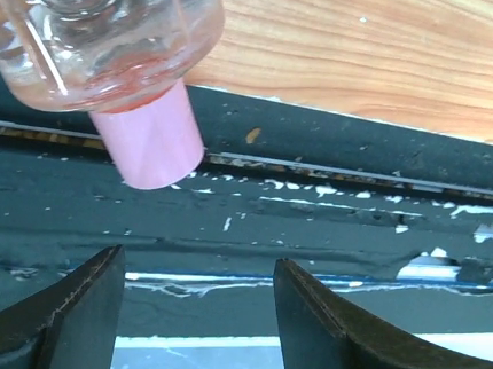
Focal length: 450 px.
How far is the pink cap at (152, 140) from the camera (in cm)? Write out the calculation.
Actual span ~ 2.8 cm
Edges: (111, 156), (196, 124)
Span in the image = sqrt((196 - 111)**2 + (156 - 124)**2) = 91 px
Depth = focal length * actual span / span in the image = 450 * 2.8 / 91 = 13.8 cm
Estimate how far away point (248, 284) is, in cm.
25.1
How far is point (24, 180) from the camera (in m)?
0.181
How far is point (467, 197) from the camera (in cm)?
25.6
